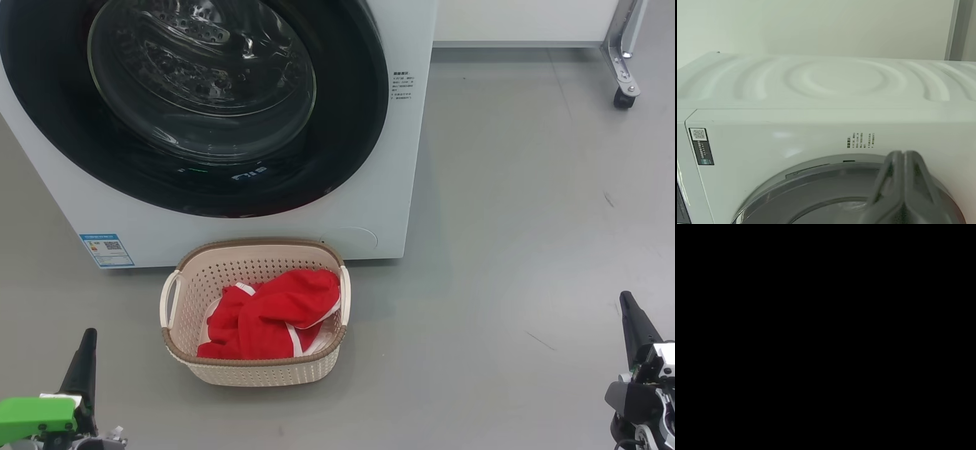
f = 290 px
[request] Is the distance from the camera to the spot at (747,140) smaller than the distance from the camera to the spot at (756,81)? Write 1 for yes and 0 for no.
[reply] 1
[request] Estimate depth: the spot at (679,114). (Unit: cm) Number only.
[reply] 48.5
[request] Of the spot at (911,76) and the spot at (789,170), which one is farther from the camera?
[reply] spot at (911,76)
